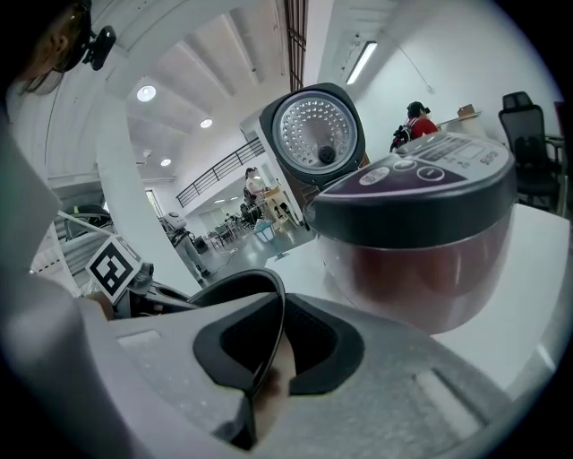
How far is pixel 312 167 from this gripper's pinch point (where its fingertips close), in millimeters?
339

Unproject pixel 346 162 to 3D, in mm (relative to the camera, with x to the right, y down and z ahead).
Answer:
(173, -176, 338)

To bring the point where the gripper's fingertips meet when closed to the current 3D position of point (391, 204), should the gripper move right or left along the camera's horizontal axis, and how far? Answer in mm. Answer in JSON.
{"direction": "right", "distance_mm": 62}

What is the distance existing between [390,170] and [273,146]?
323 mm

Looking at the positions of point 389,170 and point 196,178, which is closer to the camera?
point 389,170

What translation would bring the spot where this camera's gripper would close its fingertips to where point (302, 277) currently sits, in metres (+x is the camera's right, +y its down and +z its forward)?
(0.059, 0.096, 0.267)

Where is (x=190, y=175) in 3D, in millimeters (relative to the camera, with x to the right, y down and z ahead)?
(-4326, -2331, 5285)

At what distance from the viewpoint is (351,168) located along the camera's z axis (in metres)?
0.34

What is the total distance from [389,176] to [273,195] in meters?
2.38

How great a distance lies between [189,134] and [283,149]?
22.619 ft

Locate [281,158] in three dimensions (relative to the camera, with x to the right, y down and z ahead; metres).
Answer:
(-0.007, -0.181, 0.339)

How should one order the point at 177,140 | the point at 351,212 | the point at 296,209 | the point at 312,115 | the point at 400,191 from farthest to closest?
the point at 177,140, the point at 296,209, the point at 312,115, the point at 351,212, the point at 400,191

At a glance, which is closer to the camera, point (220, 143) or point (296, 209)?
point (296, 209)

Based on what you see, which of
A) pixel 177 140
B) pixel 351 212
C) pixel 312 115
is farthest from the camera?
pixel 177 140

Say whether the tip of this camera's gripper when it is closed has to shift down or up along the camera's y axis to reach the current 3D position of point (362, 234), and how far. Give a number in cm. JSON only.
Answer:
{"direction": "up", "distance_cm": 4.7}

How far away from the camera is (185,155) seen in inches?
190.82

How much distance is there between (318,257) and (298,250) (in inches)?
5.01

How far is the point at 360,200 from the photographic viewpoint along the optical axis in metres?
0.07

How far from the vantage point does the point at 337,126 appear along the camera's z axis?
1.020 feet

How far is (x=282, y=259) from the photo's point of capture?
1.678 ft

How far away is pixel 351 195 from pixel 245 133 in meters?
6.57

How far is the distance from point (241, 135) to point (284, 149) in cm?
626.8

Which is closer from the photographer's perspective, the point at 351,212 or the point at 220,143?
the point at 351,212

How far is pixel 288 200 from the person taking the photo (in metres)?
2.50

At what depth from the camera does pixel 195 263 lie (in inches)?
96.09

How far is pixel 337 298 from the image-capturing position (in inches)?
9.79

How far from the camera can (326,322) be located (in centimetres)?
6.3
